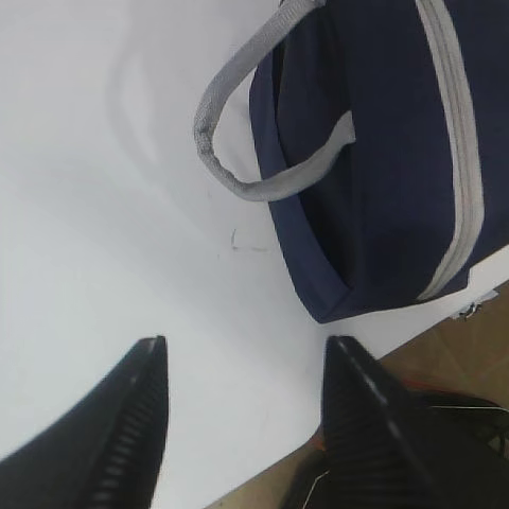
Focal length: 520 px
My fingers reach the zipper once I move nine centimetres right, eight centimetres up and sixteen centimetres forward.
Counting only the direction the gripper points, the grey strap at <302, 175> is ahead of the jaw tips by twenty-one centimetres.
The horizontal offset in the image from the tool tip to the grey strap at <302, 175> is four centimetres right.
